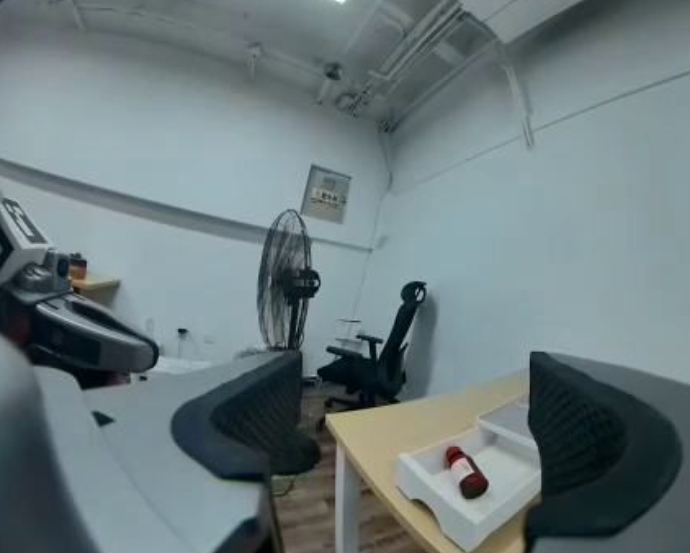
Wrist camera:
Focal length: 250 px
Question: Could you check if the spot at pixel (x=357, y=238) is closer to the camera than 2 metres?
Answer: No

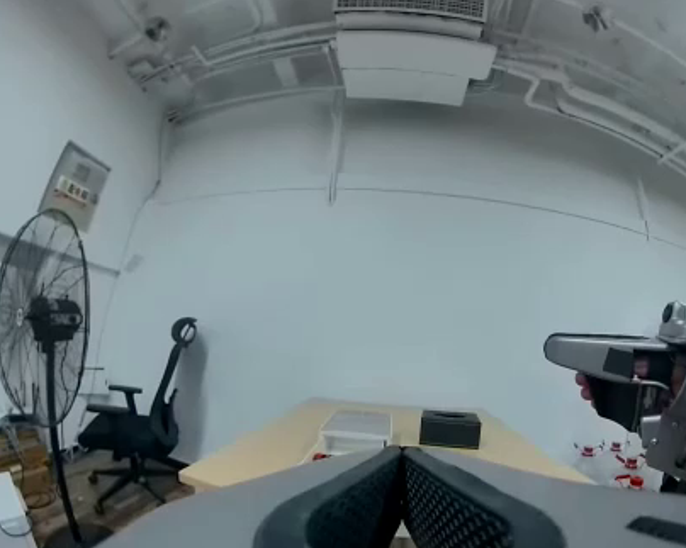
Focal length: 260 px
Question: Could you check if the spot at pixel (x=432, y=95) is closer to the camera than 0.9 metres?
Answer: No

